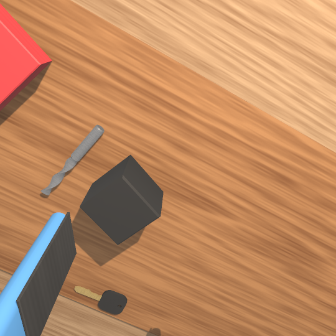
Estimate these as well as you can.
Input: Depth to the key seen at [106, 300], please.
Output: About 330mm
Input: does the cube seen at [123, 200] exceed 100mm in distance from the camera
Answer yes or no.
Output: Yes
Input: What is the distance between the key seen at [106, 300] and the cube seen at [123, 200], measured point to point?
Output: About 136mm
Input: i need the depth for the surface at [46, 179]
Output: About 286mm
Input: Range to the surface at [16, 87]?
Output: About 234mm
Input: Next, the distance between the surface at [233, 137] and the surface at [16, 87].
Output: About 157mm
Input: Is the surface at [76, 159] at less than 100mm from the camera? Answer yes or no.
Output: No
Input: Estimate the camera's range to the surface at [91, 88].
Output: About 255mm
